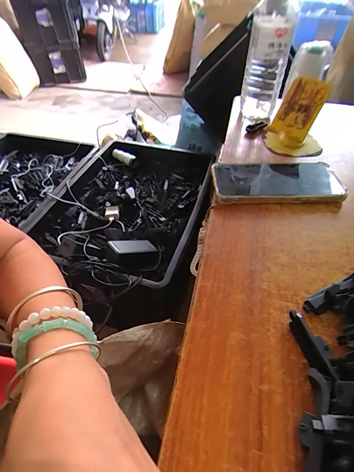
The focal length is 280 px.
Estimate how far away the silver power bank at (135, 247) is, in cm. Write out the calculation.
Edge pixels: (110, 248), (155, 247)
True size ~ 11.2 cm
Size in the image = sqrt((155 - 110)**2 + (248 - 247)**2) = 45 px
Depth = focal length * true size / size in the image = 280 * 11.2 / 45 = 69.7 cm
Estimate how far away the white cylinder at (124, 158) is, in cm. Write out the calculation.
Edge pixels: (112, 152), (138, 163)
True size ~ 10.6 cm
Size in the image = sqrt((138 - 112)**2 + (163 - 152)**2) = 28 px
Depth = focal length * true size / size in the image = 280 * 10.6 / 28 = 106.0 cm
